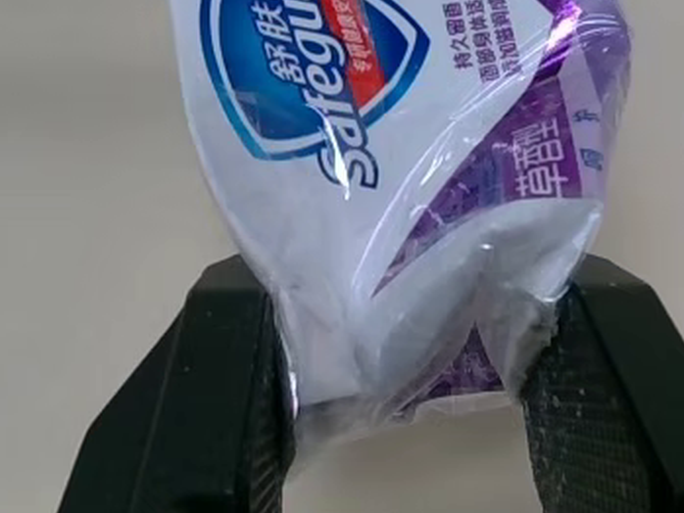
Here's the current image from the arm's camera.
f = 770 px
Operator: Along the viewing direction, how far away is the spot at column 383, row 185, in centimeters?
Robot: 8.3 centimeters
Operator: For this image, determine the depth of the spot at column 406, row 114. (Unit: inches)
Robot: 3.4 inches
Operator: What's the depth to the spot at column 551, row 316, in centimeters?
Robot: 8.0 centimeters
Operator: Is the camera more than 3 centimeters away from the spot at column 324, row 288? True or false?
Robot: true
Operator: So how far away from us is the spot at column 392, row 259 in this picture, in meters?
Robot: 0.080 meters
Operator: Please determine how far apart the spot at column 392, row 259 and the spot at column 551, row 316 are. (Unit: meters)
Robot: 0.017 meters
